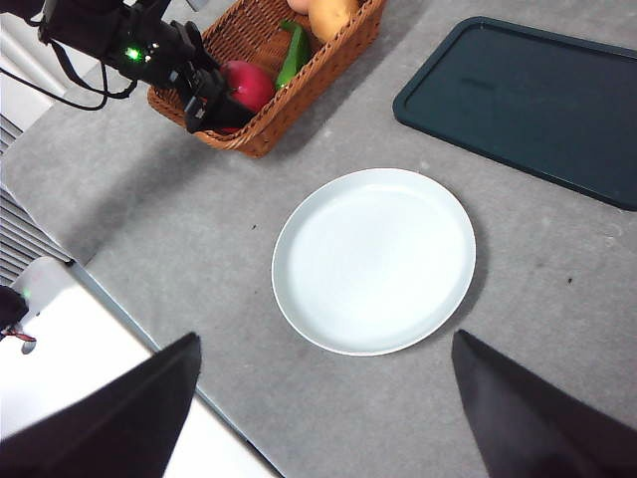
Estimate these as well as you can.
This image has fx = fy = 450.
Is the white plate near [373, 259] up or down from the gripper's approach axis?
down
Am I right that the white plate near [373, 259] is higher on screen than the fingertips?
yes
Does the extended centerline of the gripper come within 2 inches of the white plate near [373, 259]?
no
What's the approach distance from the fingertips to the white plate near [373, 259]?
27.1 centimeters
